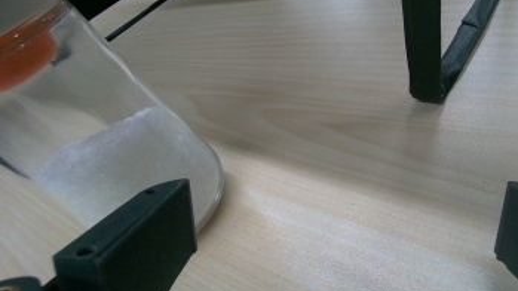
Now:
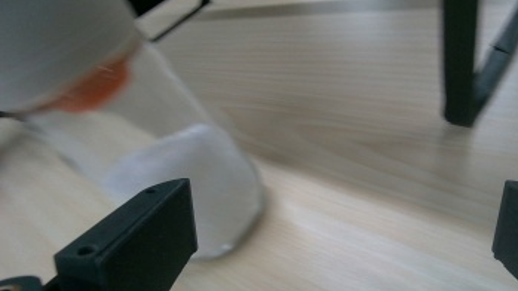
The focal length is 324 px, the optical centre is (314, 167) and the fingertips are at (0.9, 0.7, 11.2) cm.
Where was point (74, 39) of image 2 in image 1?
out of view
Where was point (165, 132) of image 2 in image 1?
[113, 118]
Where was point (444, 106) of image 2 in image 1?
[409, 82]
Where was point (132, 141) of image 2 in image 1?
[77, 129]
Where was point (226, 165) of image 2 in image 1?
[178, 150]
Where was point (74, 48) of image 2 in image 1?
out of view
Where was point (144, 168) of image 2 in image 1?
[85, 157]
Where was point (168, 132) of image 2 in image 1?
[116, 118]
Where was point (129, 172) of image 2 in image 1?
[70, 162]
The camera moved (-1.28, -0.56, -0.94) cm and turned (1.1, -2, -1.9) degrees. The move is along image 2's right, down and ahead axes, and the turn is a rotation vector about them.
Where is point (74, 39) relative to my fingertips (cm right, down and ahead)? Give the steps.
In image 1: out of view, so can't triangulate
Depth ≈ 9.4 cm
Right of the camera = (x - centre x) * depth / focal length = (74 - 314) * 9.4 / 324 = -7.0 cm
Down from the camera = (y - centre y) * depth / focal length = (39 - 167) * 9.4 / 324 = -3.7 cm
From the fingertips = (right, down, depth) - fingertips = (-7.0, -3.7, 9.4) - (0.9, 0.7, 11.2) = (-7.9, -4.4, -1.8) cm
Between the fingers? no
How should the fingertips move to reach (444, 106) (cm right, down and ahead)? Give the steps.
In image 1: (409, 82)
Lens distortion: small
Without the rotation = (409, 82) rotated by (-1.1, 2, 1.9) degrees = (424, 91)
Disparity in x = 424 - 444 = -20 px
Pixels from centre = 424 - 314 = 110 px
Depth = (focal length * move right - pixels from centre * move ahead) / disparity = (324 * (-1.28) - 110 * (-0.94)) / (-20) = (-414.72 - (-103.4)) / (-20) = -311.32 / (-20) = 15.6 cm
Right of the camera = (x - centre x) * depth / focal length = (444 - 314) * 15.6 / 324 = 6.3 cm
Down from the camera = (y - centre y) * depth / focal length = (106 - 167) * 15.6 / 324 = -2.9 cm
From the fingertips = (right, down, depth) - fingertips = (6.3, -2.9, 15.6) - (0.9, 0.7, 11.2) = (5.4, -3.6, 4.4) cm
Between the fingers? no
